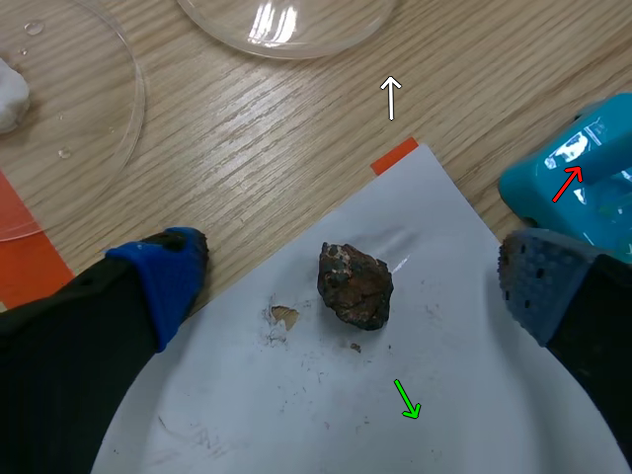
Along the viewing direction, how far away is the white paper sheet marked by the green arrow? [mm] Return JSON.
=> {"estimate_mm": 117}
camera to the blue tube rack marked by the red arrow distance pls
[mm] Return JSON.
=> {"estimate_mm": 121}
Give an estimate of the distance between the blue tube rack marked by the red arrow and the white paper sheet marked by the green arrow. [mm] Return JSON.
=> {"estimate_mm": 93}
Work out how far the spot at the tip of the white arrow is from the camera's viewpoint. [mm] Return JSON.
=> {"estimate_mm": 140}
